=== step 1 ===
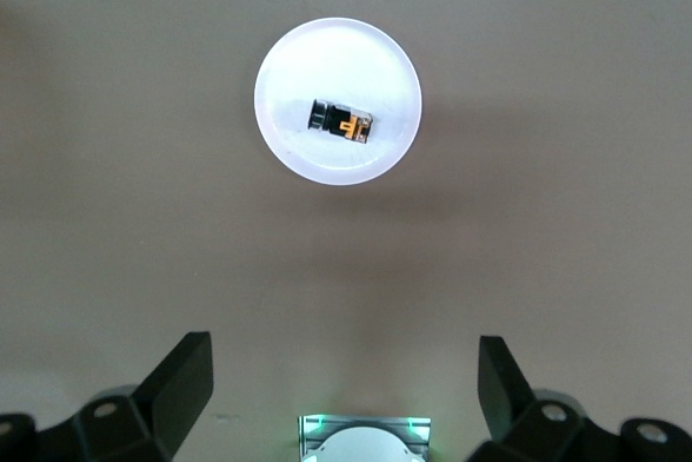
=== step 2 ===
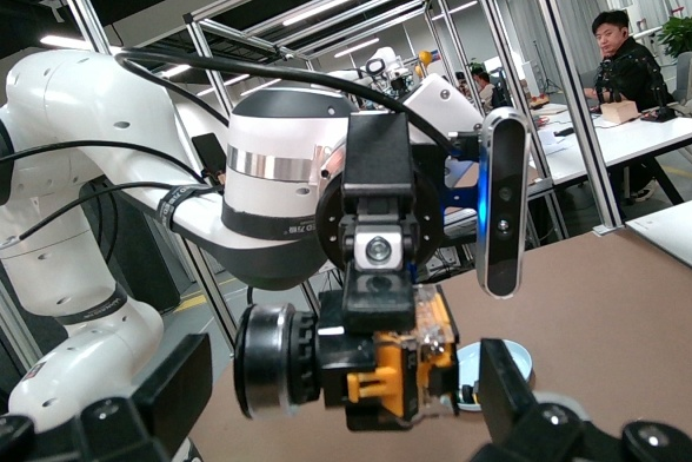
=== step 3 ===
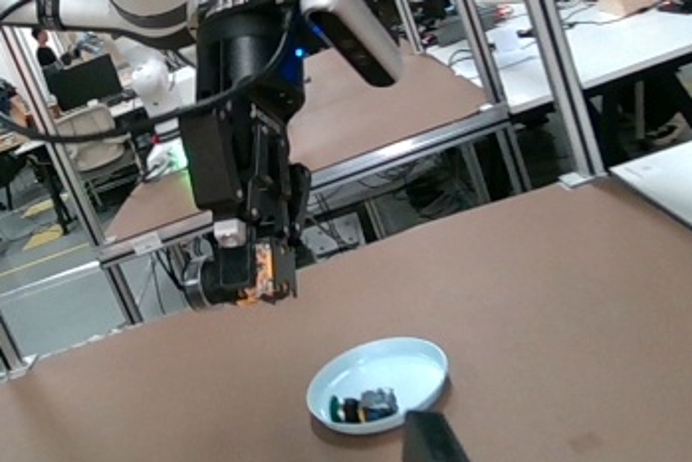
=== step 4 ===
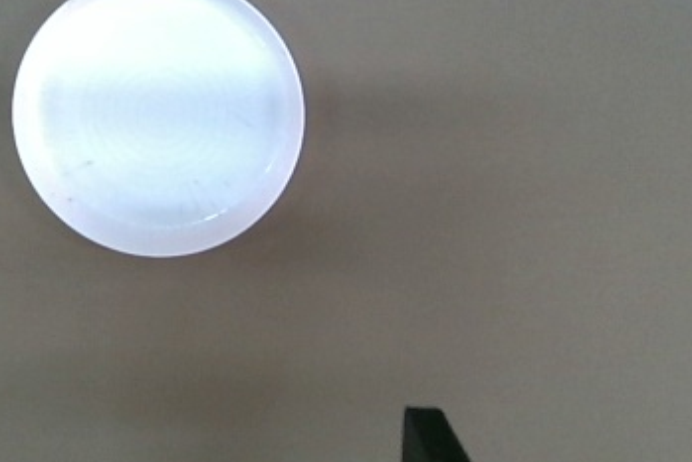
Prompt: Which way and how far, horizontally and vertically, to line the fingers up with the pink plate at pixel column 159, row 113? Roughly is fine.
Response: Left by 0.04 m, then up by 0.04 m

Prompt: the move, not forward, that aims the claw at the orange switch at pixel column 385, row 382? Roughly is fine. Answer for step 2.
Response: Right by 0.01 m, then down by 0.03 m

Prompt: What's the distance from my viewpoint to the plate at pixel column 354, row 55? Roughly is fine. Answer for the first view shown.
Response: 0.50 m

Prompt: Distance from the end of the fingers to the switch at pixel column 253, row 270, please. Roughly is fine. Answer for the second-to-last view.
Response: 0.33 m

